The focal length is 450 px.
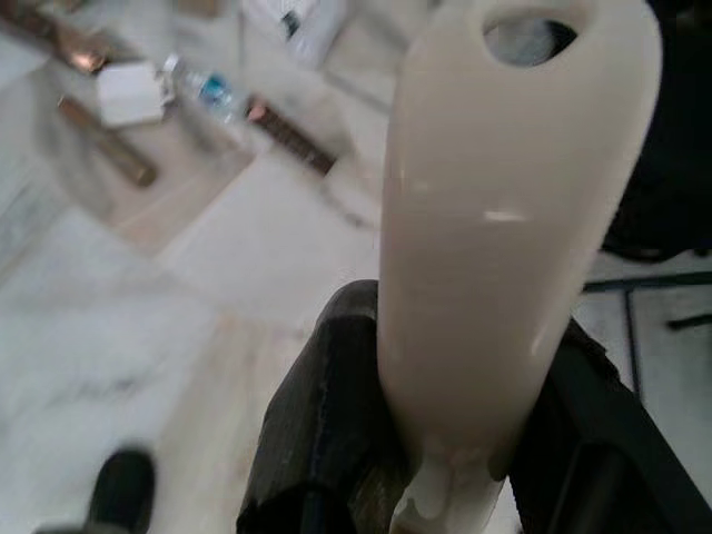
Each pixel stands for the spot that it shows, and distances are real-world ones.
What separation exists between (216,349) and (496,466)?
0.640m

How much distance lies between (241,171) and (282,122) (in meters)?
0.113

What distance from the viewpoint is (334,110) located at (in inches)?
32.85

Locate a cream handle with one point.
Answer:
[517,224]

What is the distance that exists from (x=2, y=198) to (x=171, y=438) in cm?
40.5

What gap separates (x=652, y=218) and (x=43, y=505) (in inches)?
42.75

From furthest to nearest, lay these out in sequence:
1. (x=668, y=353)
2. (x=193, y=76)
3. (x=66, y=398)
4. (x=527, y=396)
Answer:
(x=668, y=353)
(x=193, y=76)
(x=66, y=398)
(x=527, y=396)

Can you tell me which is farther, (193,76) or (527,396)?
(193,76)

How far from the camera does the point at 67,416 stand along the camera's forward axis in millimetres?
579

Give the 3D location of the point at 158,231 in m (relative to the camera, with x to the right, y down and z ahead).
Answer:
(-0.298, -0.043, 0.674)

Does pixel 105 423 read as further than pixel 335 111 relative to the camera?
No

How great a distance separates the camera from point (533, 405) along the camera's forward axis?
0.063 meters

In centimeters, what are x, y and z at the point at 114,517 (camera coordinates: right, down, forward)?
(-29.4, 31.1, 54.3)

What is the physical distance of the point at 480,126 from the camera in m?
0.066

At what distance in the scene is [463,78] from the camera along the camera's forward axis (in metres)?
0.066

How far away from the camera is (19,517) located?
0.538 metres

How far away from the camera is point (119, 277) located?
2.111ft

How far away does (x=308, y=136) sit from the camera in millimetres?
798
